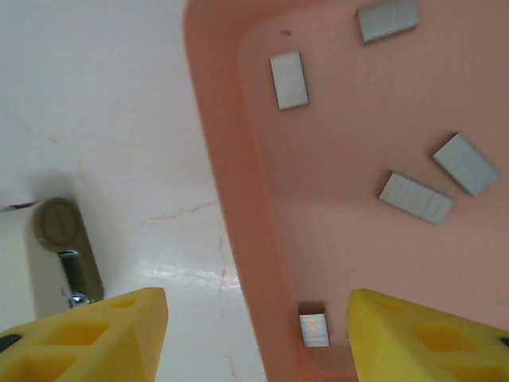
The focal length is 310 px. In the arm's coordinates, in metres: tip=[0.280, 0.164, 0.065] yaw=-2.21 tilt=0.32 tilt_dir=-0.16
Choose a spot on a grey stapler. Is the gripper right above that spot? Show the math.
Grey stapler: pixel (67, 247)
Spot straight below the gripper: (265, 274)
Offset right in the image ≈ -0.099 m
Offset up in the image ≈ -0.004 m
Image right, in the arm's axes = (cos(yaw), sin(yaw)) = (cos(-2.21), sin(-2.21)) = (-0.597, -0.803)
Image up, in the arm's axes = (-sin(yaw), cos(yaw)) = (0.803, -0.597)
Move = offset right × image right + offset up × image up = -0.099 × (-0.597, -0.803) + (-0.004) × (0.803, -0.597) = (0.056, 0.082) m
Goal = tip + move = (0.280, 0.164) + (0.056, 0.082) = (0.336, 0.246) m
Length of the move = √(0.056² + 0.082²) = 0.099 m
Lined up (within 0.02 m)? 0.099 ≥ 0.02, so no
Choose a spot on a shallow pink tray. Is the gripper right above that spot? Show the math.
Shallow pink tray: pixel (238, 239)
Spot straight below the gripper: (265, 274)
Offset right in the image ≈ -0.008 m
Offset up in the image ≈ 0.016 m
Image right, in the arm's axes = (cos(yaw), sin(yaw)) = (cos(-2.21), sin(-2.21)) = (-0.597, -0.803)
Image up, in the arm's axes = (-sin(yaw), cos(yaw)) = (0.803, -0.597)
Move = offset right × image right + offset up × image up = -0.008 × (-0.597, -0.803) + 0.016 × (0.803, -0.597) = (0.018, -0.003) m
Goal = tip + move = (0.280, 0.164) + (0.018, -0.003) = (0.298, 0.161) m
Length of the move = √(0.018² + (-0.003)²) = 0.018 m
Lined up (within 0.02 m)? 0.018 < 0.02, so yes
